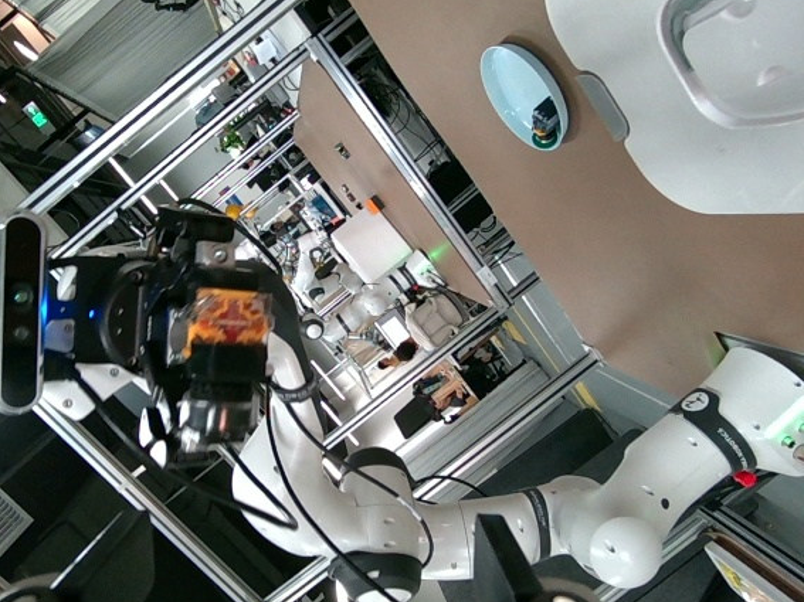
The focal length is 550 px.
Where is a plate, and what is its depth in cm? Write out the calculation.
Location: (518, 82)
Endpoints: (493, 47), (558, 145)
Span in the image = √((558 − 493)² + (145 − 47)²) = 118 px
Real span ≈ 17.8 cm
Depth = focal length × real span / span in the image = 550 × 17.8 / 118 = 83.0 cm
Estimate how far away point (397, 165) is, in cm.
200.5
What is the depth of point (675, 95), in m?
0.376
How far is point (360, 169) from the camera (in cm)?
258.0
